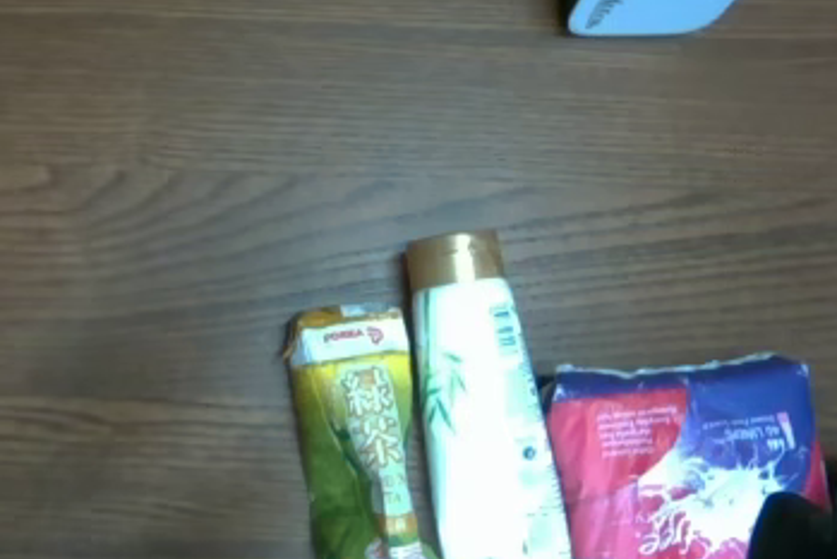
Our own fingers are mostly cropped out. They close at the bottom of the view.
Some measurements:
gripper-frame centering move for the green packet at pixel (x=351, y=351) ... Right by 13 millimeters, down by 130 millimeters.
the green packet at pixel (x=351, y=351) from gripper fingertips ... 276 millimeters.
